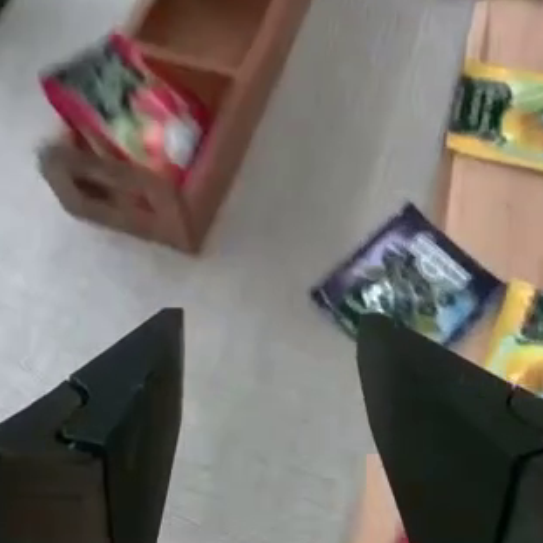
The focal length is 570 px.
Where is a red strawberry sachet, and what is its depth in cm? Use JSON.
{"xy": [135, 121], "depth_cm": 27.2}
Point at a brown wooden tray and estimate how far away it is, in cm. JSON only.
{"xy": [217, 18], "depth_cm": 35.4}
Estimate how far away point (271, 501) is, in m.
0.247
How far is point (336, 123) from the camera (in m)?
0.329
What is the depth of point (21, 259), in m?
0.303
